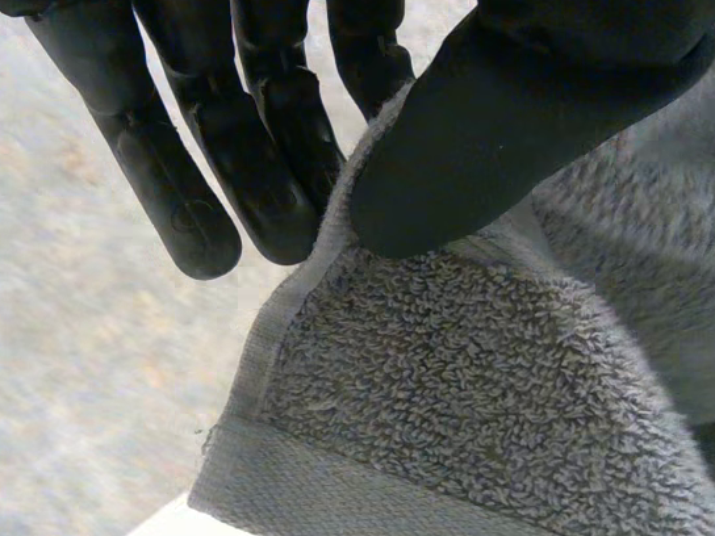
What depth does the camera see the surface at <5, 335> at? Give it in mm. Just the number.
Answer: 562
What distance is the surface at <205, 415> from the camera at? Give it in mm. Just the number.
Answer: 645
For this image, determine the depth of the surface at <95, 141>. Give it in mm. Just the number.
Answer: 589
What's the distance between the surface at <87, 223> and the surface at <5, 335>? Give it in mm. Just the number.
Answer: 152
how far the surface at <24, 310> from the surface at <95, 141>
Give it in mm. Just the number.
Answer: 209
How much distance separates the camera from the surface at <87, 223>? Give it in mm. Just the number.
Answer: 588
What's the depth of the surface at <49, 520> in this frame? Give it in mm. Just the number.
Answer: 584
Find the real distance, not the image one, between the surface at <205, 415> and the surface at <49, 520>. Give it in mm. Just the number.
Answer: 207
